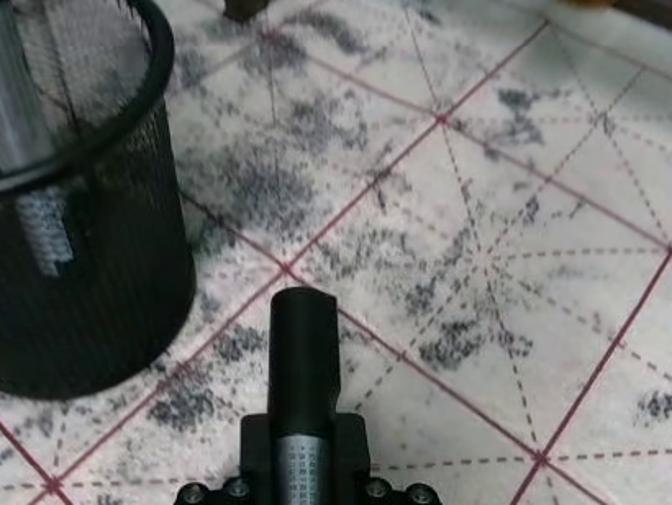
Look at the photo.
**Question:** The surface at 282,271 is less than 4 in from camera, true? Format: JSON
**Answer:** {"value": false}

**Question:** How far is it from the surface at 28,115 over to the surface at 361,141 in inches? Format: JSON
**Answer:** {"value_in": 5.4}

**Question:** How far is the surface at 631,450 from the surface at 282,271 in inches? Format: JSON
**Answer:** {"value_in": 4.8}

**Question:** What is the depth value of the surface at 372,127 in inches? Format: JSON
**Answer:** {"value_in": 10.9}

